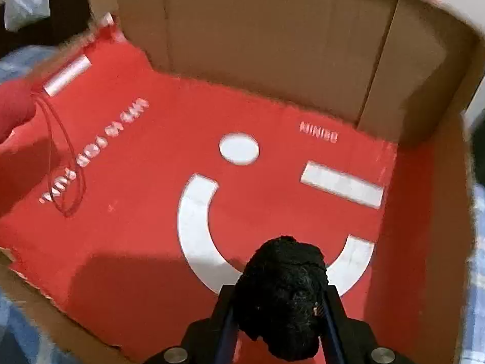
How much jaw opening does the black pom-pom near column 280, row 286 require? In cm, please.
Close to 3.0 cm.
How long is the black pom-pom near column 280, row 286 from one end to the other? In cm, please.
4.4 cm, roughly.
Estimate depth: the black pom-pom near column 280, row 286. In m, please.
I'd say 0.102 m.
